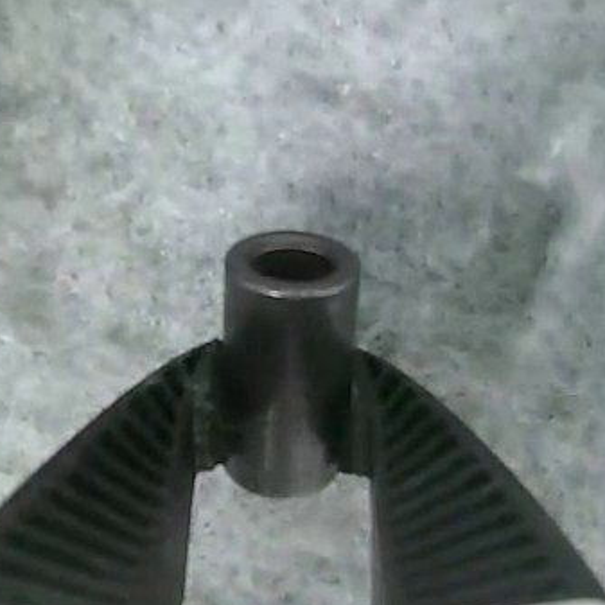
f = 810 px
Input: Tell me the width of the dark cylindrical metal sleeve in the real world.
Output: 19 millimeters
Input: What is the longest dimension of the dark cylindrical metal sleeve?
Output: 39 millimeters
Input: What is the distance between the camera and the dark cylindrical metal sleeve?
Output: 112 millimeters
